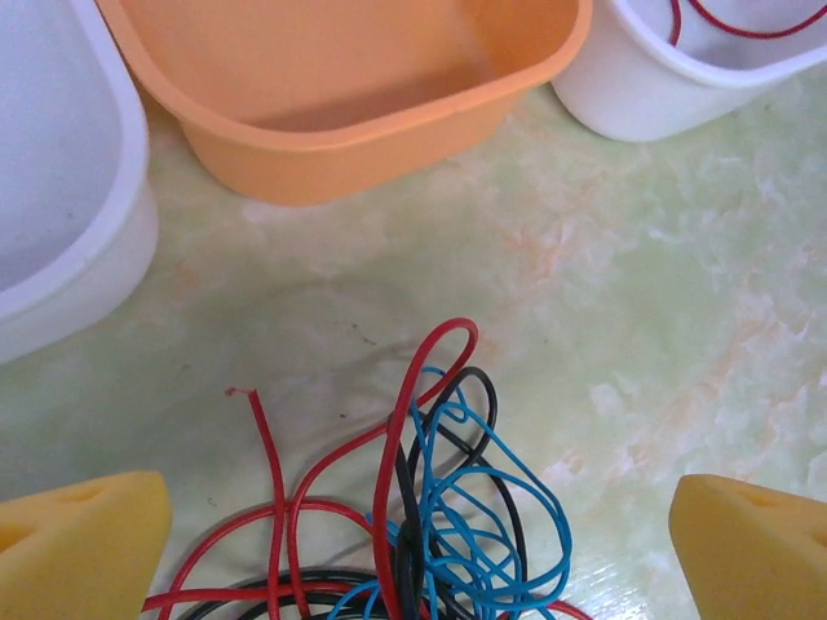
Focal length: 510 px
> If the jaws kept going straight ahead, would they pass within 30 mm of the orange tub seen at column 308, row 102? Yes or no?
No.
> From the jaws, how far left or right is the white plastic tub seen at column 79, row 264 (mm)? No need to be exact.
Left 83 mm.
> Along the approach direction, how far must the gripper still advance to reach the white plastic tub seen at column 79, row 264 (mm)? No need to be exact.
41 mm.
> In image space from the wrist cam, does the gripper go up or down toward the white plastic tub seen at column 79, row 264?
Up.
> Question for the scene: gripper goes 70 mm ahead in its facing direction — is the orange tub seen at column 308, row 102 still beyond it? Yes or no?
Yes.
